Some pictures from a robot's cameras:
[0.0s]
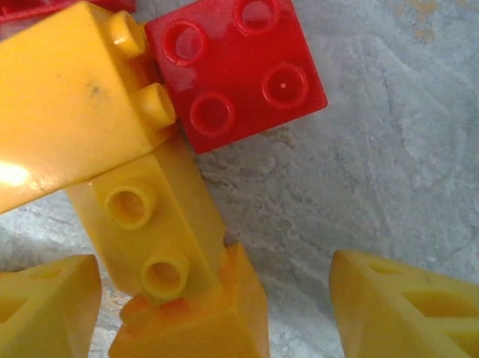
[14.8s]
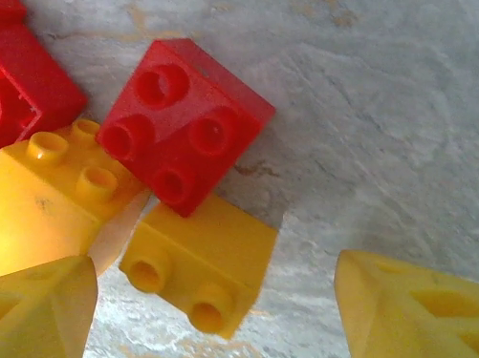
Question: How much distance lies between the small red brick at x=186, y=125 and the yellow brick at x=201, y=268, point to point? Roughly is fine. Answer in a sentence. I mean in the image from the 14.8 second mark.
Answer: A straight line from the small red brick at x=186, y=125 to the yellow brick at x=201, y=268 would be 3 centimeters long.

